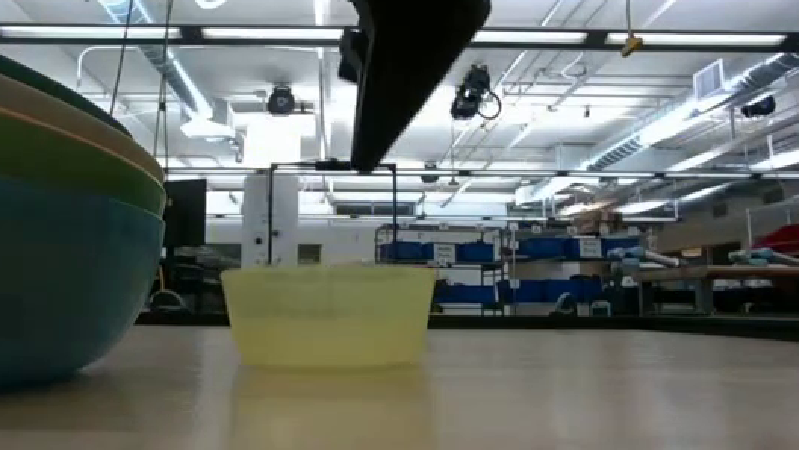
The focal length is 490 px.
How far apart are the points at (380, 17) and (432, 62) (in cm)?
2.9
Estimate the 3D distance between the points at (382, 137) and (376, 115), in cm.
1.0
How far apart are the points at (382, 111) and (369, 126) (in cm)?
0.8
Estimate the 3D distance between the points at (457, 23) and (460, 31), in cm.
0.3
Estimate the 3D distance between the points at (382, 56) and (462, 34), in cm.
3.6
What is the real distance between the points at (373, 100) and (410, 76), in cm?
2.0
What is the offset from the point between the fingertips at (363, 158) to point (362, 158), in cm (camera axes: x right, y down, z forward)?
0.0, -0.1, 0.7
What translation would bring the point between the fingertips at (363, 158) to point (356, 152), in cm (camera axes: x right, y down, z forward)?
-0.3, -0.4, 0.7
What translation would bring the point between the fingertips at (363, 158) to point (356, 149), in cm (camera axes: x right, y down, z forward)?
-0.4, -0.2, -1.0
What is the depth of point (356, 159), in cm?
24.1
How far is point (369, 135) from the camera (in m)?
0.223
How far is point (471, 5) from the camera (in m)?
0.202
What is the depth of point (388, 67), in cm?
21.8
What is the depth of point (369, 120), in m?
0.222
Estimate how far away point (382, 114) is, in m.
0.221
